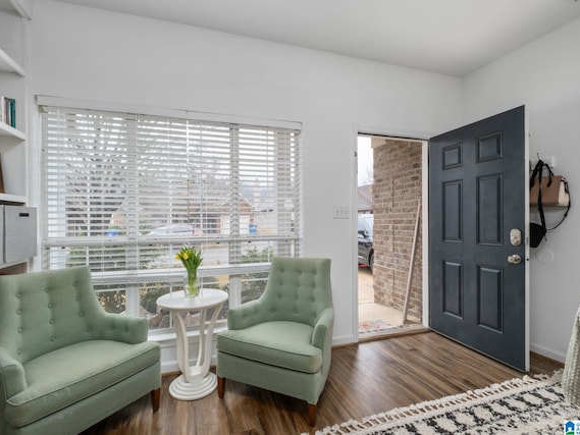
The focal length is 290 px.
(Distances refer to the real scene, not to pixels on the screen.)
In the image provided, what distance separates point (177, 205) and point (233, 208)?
0.47 metres

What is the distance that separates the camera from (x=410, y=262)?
3.66 meters

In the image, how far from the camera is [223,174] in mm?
2470

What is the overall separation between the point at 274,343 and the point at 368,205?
5.89 metres

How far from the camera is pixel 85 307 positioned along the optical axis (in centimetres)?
186

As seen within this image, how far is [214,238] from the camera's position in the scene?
244cm

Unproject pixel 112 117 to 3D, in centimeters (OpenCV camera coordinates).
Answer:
(-138, -78, 218)

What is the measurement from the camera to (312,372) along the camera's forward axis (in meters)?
1.70

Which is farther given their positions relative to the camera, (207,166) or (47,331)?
(207,166)

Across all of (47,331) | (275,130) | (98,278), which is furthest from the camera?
(275,130)

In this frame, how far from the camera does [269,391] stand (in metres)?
2.02

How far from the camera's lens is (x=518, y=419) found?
176cm

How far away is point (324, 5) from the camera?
215 cm

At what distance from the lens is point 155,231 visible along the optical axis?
2.28 meters

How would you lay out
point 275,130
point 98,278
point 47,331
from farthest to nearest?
point 275,130 → point 98,278 → point 47,331

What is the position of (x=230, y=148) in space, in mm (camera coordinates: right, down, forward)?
(-521, -603, 2493)

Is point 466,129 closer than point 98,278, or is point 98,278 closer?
point 98,278

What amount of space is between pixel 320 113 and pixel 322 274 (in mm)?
1501

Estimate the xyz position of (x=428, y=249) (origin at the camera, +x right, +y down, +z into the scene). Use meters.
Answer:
(1.51, 0.35, 3.25)

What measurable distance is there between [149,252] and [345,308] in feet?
6.03

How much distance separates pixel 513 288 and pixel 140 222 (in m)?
3.01

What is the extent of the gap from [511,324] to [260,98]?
2.79 metres

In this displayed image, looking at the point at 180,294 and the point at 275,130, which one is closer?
the point at 180,294
